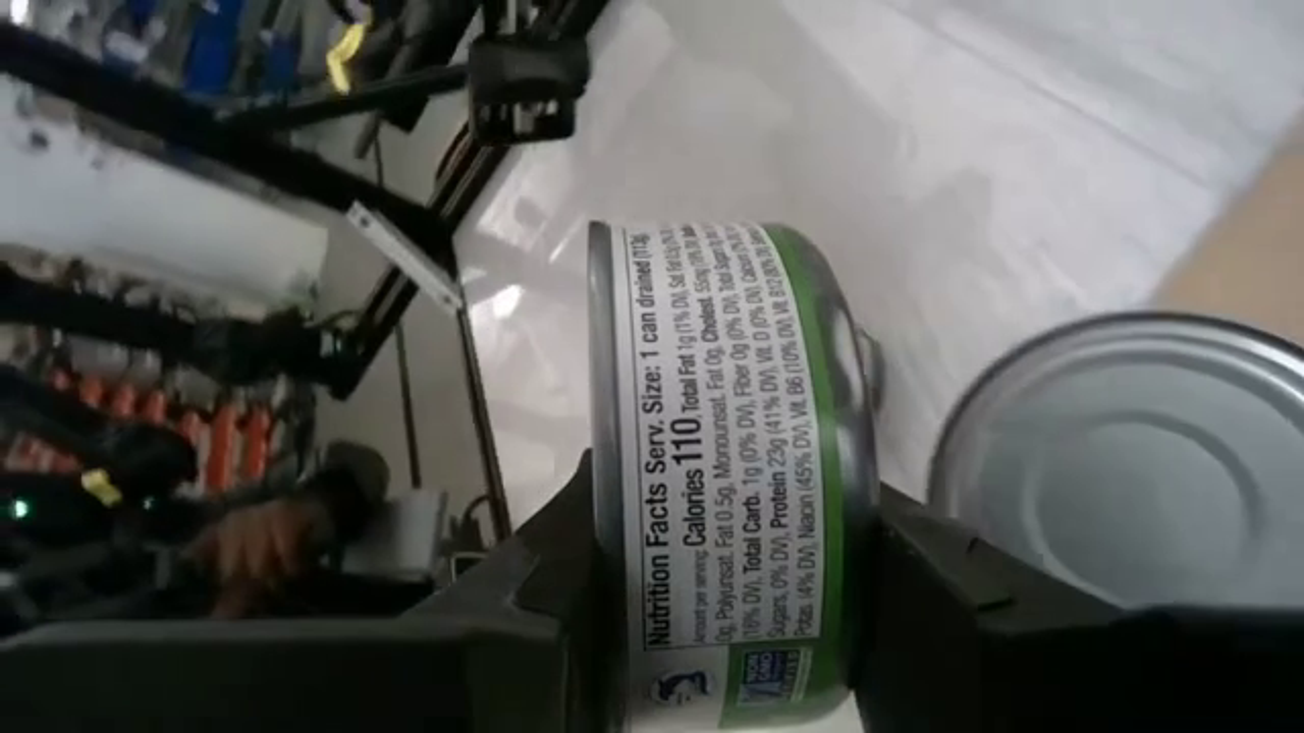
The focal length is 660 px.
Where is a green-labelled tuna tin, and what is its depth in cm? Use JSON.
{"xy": [736, 471], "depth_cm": 7.8}
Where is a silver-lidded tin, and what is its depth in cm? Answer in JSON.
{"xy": [1121, 457], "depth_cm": 14.6}
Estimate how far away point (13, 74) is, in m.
0.513
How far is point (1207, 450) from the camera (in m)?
0.134
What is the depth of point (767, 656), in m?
0.081
